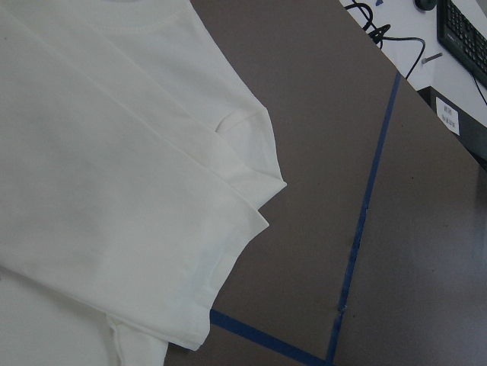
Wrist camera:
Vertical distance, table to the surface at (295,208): 0.0cm
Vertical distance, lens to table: 25.1cm
